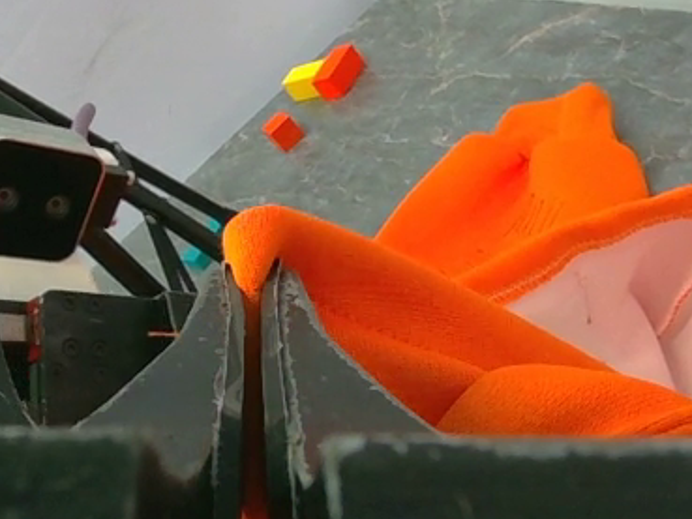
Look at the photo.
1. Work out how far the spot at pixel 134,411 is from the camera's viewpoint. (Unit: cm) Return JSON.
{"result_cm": 8}
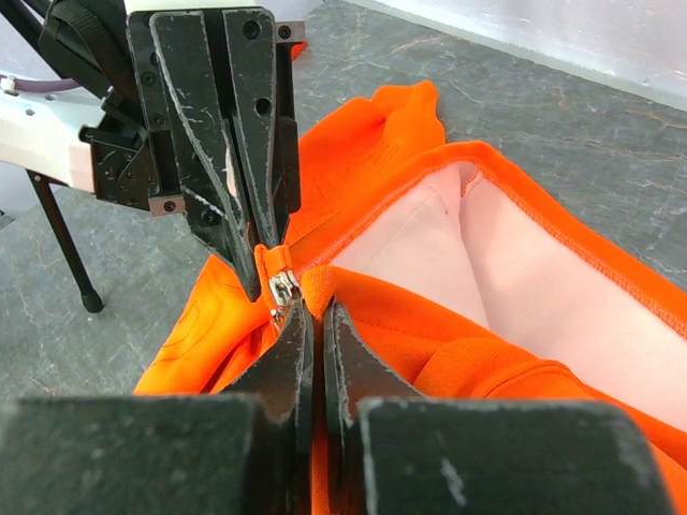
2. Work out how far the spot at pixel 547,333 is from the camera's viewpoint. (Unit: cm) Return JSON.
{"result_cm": 30}
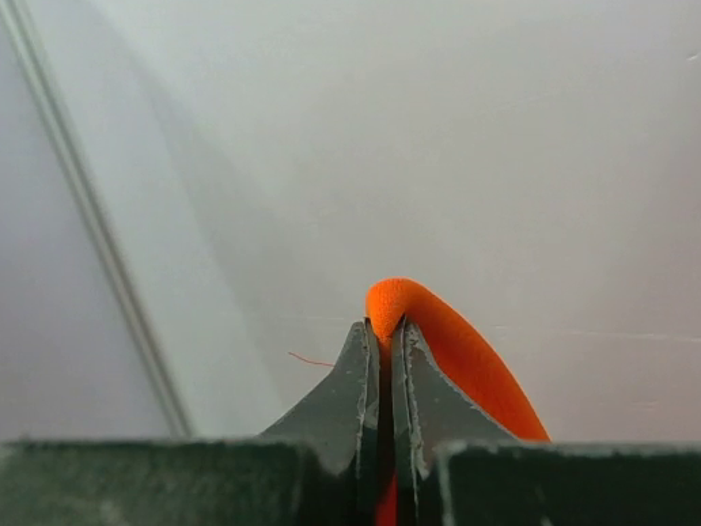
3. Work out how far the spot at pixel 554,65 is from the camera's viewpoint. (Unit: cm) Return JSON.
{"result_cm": 34}
